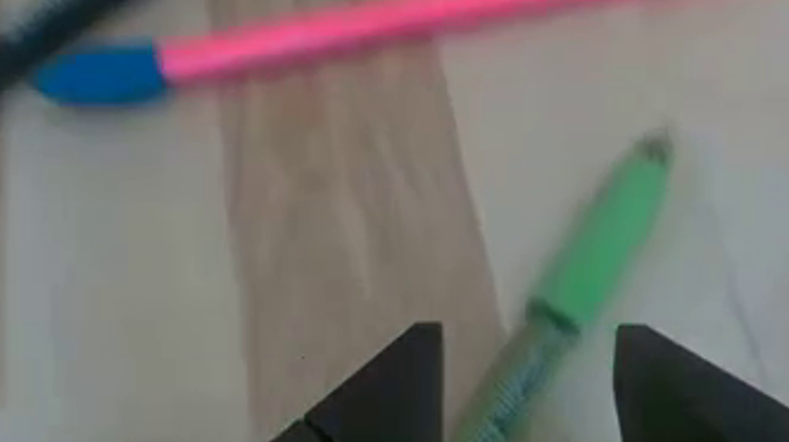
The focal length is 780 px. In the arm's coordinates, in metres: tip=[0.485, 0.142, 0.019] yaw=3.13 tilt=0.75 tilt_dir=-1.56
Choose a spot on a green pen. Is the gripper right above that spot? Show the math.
Green pen: pixel (557, 324)
Going straight down, the gripper lands at: (522, 386)
Error right in the image ≈ 0.007 m
Error up in the image ≈ 0.011 m
Image right, in the arm's axes = (cos(yaw), sin(yaw)) = (cos(3.13), sin(3.13)) = (-1.000, 0.012)
Image up, in the arm's axes = (-sin(yaw), cos(yaw)) = (-0.012, -1.000)
Move = error right · image right + error up · image up = 0.007 · (-1.000, 0.012) + 0.011 · (-0.012, -1.000) = (-0.007, -0.011) m
Target = tip + move = (0.485, 0.142) + (-0.007, -0.011) = (0.478, 0.131) m
Length of the move = √((-0.007)² + (-0.011)²) = 0.013 m
Lined up (within 0.02 m)? 0.013 < 0.02, so yes
